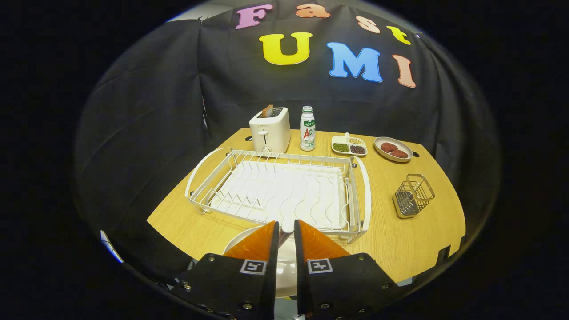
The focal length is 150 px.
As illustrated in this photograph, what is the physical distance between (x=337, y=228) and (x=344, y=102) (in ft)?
2.640

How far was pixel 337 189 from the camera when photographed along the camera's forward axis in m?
0.370

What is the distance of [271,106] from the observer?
0.598 m

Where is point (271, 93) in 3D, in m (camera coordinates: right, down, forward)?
(-0.102, -0.510, 0.790)

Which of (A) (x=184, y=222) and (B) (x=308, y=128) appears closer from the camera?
(A) (x=184, y=222)

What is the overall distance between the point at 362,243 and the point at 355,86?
2.941 ft

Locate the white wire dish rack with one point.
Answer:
(280, 188)

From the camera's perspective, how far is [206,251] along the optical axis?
22.9 cm

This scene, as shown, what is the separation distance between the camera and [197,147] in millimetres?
908

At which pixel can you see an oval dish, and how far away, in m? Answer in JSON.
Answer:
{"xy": [393, 149], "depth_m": 0.502}

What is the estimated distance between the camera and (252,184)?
1.365ft

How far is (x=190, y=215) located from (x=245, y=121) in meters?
0.785

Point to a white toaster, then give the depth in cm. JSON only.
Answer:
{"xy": [269, 130], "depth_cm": 47.7}

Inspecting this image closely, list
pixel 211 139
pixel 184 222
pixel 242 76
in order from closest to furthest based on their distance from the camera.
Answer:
pixel 184 222, pixel 242 76, pixel 211 139

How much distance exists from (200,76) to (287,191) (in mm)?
1106

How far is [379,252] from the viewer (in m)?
0.190

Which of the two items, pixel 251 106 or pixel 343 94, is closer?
pixel 343 94

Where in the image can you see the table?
(400, 240)

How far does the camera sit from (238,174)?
45.8cm

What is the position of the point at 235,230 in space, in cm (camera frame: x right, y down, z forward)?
(-12.1, 16.8, 28.7)

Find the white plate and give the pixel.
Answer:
(286, 267)

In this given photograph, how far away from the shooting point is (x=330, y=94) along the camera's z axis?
74.7 cm

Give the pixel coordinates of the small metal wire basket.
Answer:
(413,195)
